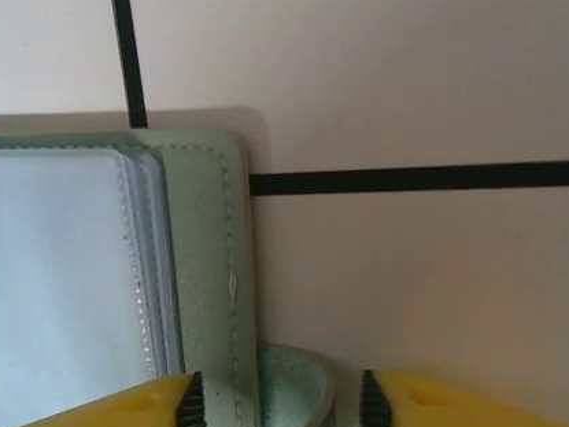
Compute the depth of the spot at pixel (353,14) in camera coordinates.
Around 85 millimetres.
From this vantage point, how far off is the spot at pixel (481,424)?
Around 71 millimetres.
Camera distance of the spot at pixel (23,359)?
Around 118 millimetres.
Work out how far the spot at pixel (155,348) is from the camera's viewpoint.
Around 106 millimetres.
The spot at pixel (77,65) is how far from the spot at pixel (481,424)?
Around 92 millimetres.
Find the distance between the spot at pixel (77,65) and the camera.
Around 102 millimetres.
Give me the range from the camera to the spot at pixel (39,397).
Around 120 millimetres.
